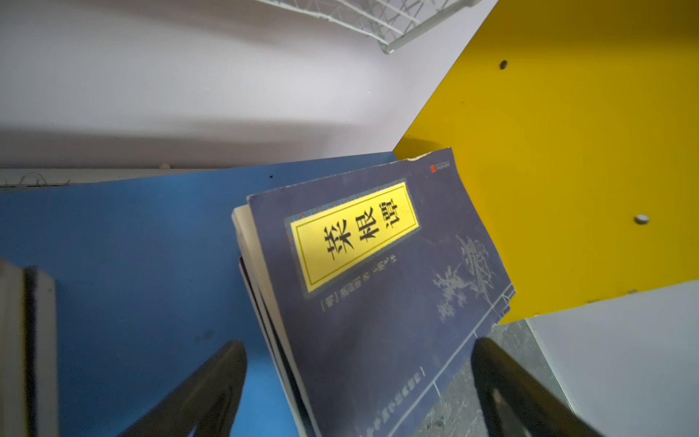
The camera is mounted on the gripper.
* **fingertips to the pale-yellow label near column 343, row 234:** 5.2cm.
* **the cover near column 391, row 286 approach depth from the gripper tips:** 4.3cm.
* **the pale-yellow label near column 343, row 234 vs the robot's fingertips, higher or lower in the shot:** Higher.
